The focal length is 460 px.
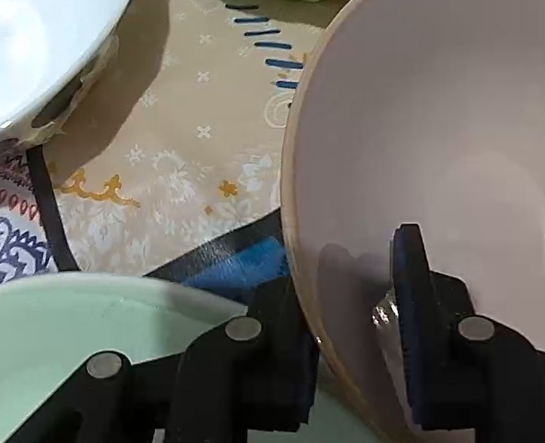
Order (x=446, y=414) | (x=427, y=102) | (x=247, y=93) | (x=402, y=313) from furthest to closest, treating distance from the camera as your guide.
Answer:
1. (x=247, y=93)
2. (x=427, y=102)
3. (x=402, y=313)
4. (x=446, y=414)

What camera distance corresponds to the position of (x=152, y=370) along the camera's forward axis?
0.269 ft

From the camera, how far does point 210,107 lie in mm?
167

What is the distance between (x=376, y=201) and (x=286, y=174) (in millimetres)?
42

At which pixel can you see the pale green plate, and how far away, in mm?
[10, 383], 123 mm

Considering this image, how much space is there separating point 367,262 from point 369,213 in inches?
0.56

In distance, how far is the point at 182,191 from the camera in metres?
0.153

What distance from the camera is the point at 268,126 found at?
16.6cm

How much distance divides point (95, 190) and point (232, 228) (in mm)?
49

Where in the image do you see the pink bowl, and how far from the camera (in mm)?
(513, 165), 144 mm

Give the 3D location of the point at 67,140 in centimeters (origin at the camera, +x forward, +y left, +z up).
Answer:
(15.7, 7.7, 2.6)

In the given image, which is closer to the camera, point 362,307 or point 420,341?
point 420,341

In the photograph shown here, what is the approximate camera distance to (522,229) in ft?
0.463

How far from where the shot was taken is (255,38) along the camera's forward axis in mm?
179

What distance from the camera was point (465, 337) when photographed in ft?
0.244

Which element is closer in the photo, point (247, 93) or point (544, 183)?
point (544, 183)

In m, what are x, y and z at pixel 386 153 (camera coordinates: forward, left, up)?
(0.128, -0.032, 0.019)

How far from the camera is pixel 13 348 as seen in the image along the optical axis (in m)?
0.122

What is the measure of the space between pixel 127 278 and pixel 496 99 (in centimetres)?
13.2
